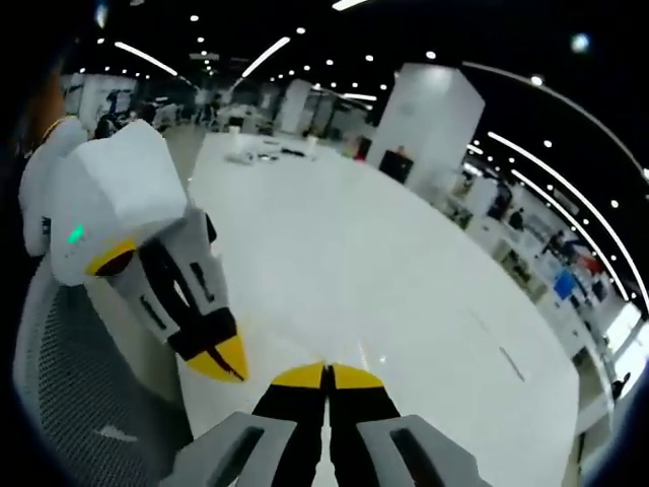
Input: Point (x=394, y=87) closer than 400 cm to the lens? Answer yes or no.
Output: Yes
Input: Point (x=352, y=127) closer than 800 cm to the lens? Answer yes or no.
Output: Yes
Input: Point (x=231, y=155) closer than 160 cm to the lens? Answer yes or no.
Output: Yes
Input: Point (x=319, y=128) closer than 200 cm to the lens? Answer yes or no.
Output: No
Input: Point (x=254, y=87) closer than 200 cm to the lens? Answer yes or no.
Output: No
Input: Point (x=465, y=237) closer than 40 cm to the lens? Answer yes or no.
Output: No
